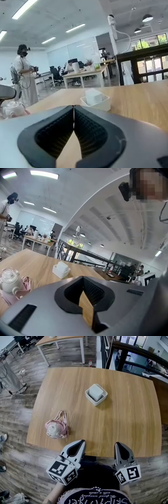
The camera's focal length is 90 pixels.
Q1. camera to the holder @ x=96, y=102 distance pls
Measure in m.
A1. Roughly 0.45 metres from the viewpoint.

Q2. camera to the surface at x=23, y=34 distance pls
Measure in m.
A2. Roughly 4.20 metres from the viewpoint.

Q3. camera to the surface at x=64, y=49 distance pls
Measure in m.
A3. Roughly 5.53 metres from the viewpoint.

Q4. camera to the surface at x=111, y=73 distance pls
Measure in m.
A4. Roughly 3.87 metres from the viewpoint.

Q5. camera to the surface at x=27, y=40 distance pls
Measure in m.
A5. Roughly 4.76 metres from the viewpoint.

